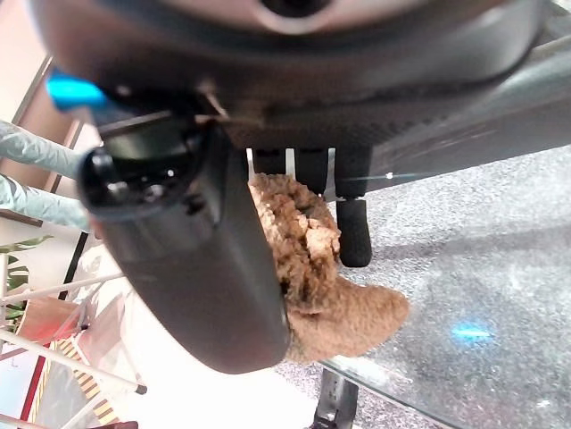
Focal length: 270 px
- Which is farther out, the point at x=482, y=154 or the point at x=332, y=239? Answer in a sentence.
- Checking the point at x=482, y=154 against the point at x=332, y=239, the farther from the camera turns out to be the point at x=482, y=154.
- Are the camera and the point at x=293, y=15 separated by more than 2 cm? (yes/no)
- yes
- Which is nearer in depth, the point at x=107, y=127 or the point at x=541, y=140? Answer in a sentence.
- Depth-wise, of the point at x=107, y=127 and the point at x=541, y=140, the nearer is the point at x=107, y=127.
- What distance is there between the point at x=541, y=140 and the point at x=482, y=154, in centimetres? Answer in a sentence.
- distance from the point at x=541, y=140 to the point at x=482, y=154 is roughly 3.1 cm
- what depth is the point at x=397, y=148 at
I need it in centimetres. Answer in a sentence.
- The point at x=397, y=148 lies at roughly 19.0 cm from the camera.
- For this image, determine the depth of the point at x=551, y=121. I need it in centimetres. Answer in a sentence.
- The camera is separated from the point at x=551, y=121 by 15.9 cm.
